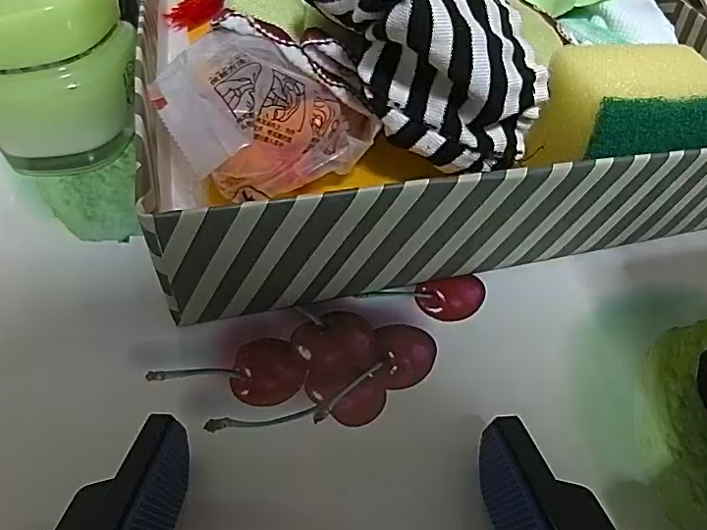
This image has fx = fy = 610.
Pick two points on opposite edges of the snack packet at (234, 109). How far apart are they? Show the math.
Real size ≈ 5.1 cm
Endpoints: (174, 61), (320, 179)
Apparent size = √((320 − 174)² + (179 − 61)²) = 188 px
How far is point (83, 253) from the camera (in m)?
0.164
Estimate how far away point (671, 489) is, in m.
0.115
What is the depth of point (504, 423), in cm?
10.8
